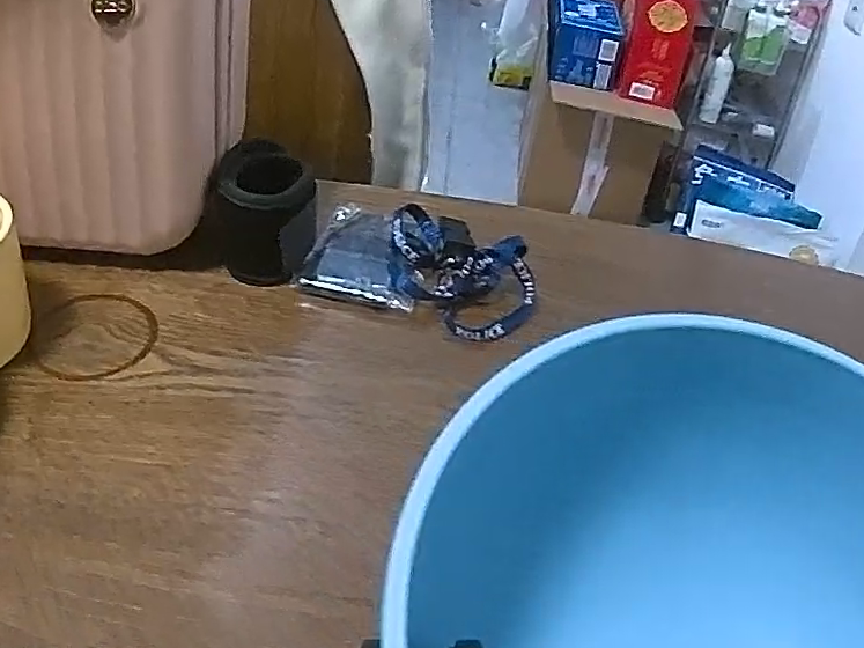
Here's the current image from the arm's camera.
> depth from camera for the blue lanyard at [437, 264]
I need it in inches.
21.6 in.
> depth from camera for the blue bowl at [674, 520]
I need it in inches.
7.9 in.
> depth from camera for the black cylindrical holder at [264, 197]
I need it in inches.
19.3 in.
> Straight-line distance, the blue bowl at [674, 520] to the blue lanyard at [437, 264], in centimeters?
37.7 cm.
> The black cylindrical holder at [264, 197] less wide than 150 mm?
Yep.
